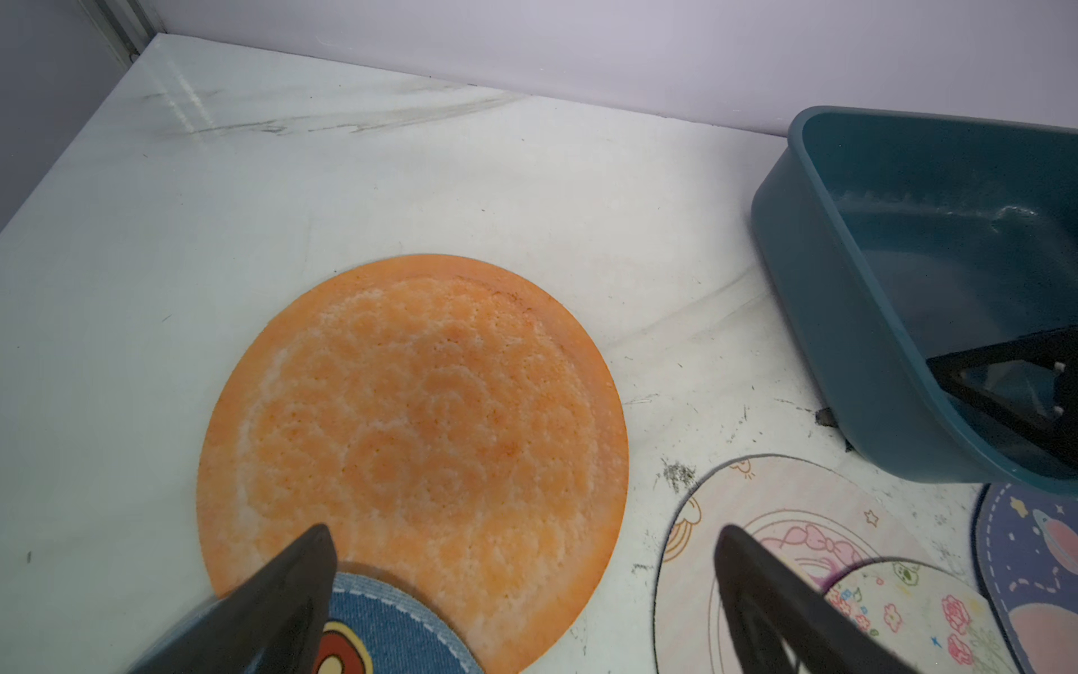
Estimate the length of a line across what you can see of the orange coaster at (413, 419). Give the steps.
Physical size ~ 21.2 cm
Edge pixels: (222, 392), (625, 507)
Apparent size = sqrt((625 - 222)**2 + (507 - 392)**2) = 419 px
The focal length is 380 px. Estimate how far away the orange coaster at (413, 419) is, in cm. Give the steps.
Depth = focal length * physical size / apparent size = 380 * 21.2 / 419 = 19.2 cm
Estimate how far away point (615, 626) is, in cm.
18.0
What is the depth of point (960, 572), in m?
0.217
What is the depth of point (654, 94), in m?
0.369
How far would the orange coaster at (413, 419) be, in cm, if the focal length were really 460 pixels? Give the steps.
Depth = focal length * physical size / apparent size = 460 * 21.2 / 419 = 23.3 cm
